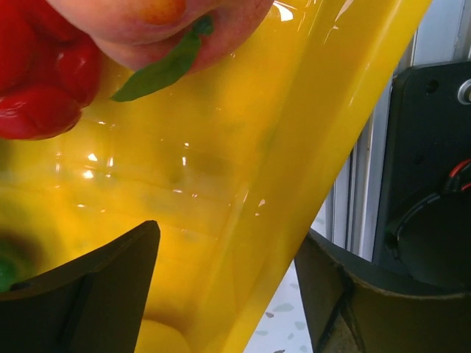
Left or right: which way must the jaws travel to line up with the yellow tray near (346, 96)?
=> right
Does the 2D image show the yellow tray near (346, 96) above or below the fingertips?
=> above
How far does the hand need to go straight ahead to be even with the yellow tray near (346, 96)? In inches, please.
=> 0.3
